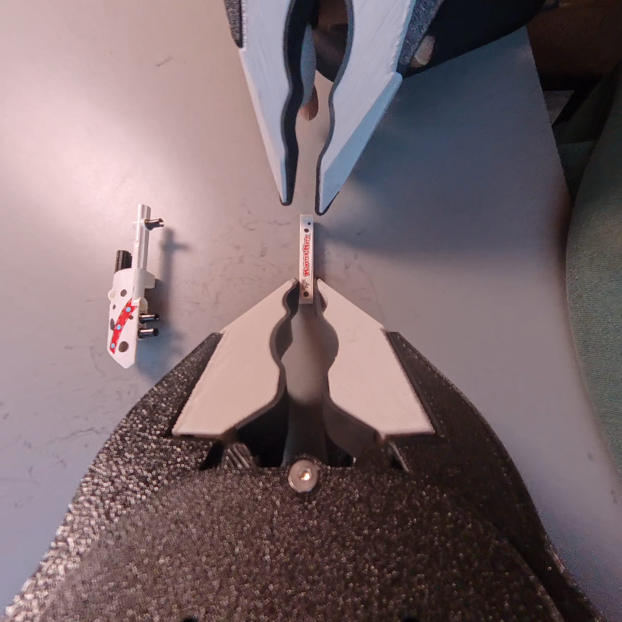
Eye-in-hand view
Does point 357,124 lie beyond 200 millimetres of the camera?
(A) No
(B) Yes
(A) No
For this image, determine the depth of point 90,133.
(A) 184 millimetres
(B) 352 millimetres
(A) 184 millimetres
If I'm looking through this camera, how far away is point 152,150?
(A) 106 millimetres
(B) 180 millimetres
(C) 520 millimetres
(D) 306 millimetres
(B) 180 millimetres
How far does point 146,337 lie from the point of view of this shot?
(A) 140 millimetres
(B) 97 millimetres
(A) 140 millimetres
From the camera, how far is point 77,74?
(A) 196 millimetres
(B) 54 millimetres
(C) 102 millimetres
(A) 196 millimetres
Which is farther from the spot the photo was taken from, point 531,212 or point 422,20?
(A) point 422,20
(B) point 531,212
(B) point 531,212
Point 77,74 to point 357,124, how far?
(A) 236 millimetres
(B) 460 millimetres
(A) 236 millimetres
